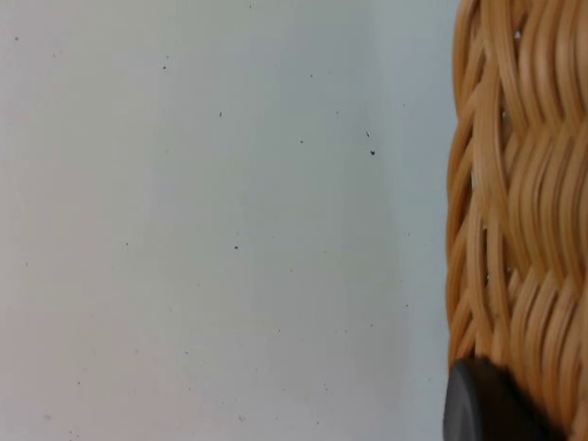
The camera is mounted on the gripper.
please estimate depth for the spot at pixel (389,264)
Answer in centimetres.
31.8 centimetres
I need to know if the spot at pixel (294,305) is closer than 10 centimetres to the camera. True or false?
false
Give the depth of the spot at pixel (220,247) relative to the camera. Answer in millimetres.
278 millimetres
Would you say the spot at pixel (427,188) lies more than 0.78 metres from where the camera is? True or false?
false
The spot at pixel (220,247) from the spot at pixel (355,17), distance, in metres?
0.145 metres
